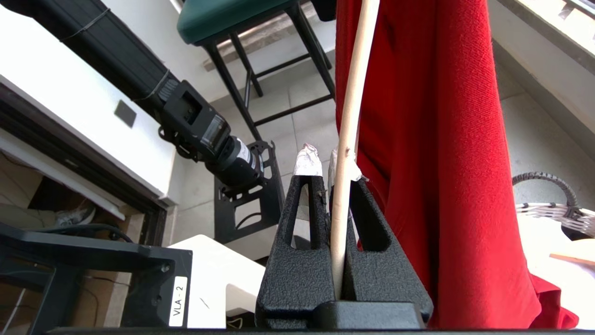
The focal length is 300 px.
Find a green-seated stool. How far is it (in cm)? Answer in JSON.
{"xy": [211, 21], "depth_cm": 93.6}
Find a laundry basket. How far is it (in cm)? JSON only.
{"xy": [575, 217], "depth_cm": 50.1}
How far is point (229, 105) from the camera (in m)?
1.693
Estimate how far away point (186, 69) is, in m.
1.532
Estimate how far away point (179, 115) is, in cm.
44.4
